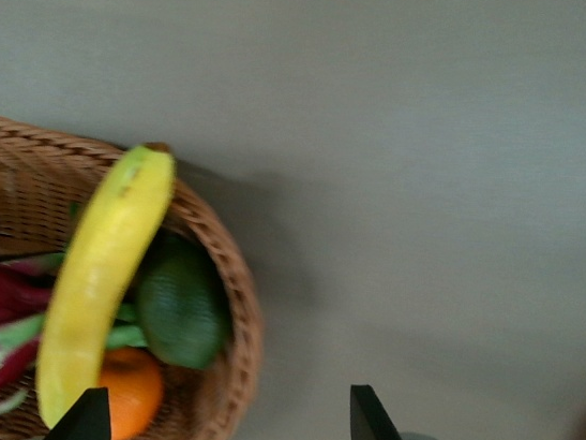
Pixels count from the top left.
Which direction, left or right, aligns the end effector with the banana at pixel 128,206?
left
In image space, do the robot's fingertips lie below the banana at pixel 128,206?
yes
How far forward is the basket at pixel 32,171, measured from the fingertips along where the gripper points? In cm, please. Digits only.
17.5
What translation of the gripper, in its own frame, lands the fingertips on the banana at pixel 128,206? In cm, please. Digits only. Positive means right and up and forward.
(-6.0, 7.2, 7.4)
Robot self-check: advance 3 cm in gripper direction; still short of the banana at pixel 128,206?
yes
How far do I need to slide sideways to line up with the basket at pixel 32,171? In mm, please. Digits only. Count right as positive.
-165
